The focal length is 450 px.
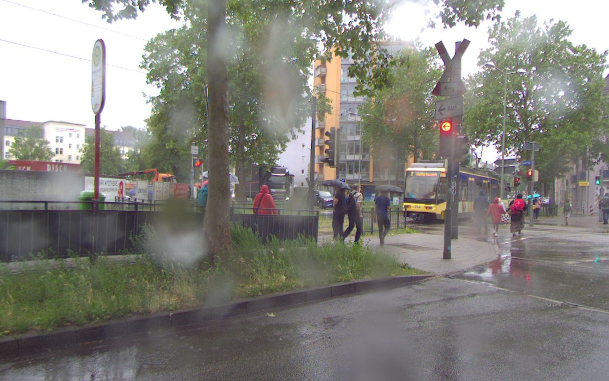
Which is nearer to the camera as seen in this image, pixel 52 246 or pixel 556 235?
pixel 52 246

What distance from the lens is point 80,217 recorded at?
6.97 m

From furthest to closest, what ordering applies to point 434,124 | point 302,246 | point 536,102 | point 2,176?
point 536,102
point 2,176
point 434,124
point 302,246

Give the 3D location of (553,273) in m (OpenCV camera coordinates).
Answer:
(4.71, 1.52, 8.89)

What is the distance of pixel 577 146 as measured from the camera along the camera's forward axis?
34.2m

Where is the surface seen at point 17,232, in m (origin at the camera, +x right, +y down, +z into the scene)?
(-4.20, 0.59, 6.33)

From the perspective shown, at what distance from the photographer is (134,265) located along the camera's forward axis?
6174 mm

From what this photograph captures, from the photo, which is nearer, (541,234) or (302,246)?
(302,246)

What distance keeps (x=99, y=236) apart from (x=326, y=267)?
12.3 ft

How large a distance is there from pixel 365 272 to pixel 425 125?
15.1 feet

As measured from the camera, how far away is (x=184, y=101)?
26150 millimetres

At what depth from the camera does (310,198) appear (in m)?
26.4

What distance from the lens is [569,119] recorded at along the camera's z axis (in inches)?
1461

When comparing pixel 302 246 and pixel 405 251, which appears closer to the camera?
pixel 302 246

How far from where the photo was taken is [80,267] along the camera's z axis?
587cm

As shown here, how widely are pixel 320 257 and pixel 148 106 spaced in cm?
2274

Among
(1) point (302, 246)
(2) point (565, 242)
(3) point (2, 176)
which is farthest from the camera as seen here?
(3) point (2, 176)

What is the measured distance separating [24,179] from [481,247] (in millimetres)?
15983

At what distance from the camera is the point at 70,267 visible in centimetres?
576

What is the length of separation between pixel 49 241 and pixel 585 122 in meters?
39.9

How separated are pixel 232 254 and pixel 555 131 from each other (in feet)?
112

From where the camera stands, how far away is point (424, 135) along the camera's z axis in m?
11.2

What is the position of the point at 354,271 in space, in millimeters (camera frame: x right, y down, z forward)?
(857, 1356, 7913)
